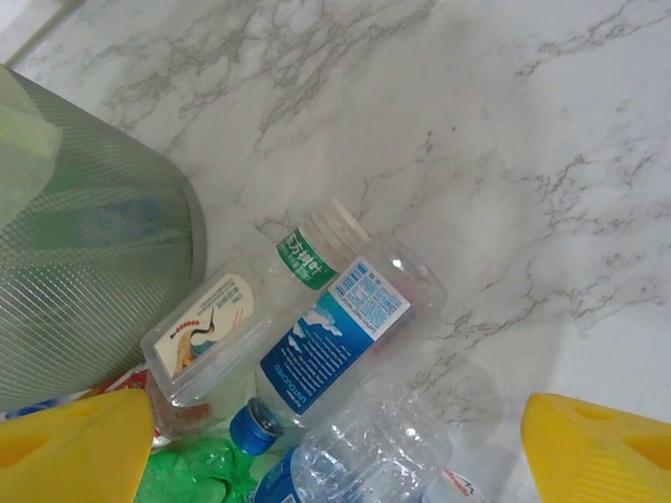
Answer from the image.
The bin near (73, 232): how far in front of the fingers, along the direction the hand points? 14 centimetres
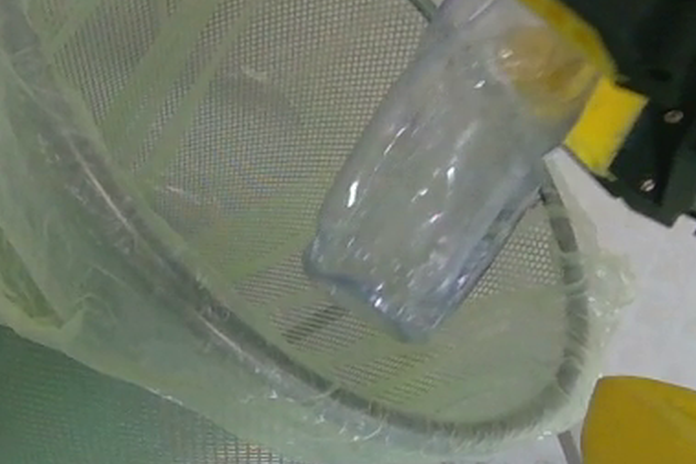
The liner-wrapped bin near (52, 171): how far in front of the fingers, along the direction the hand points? 7 centimetres
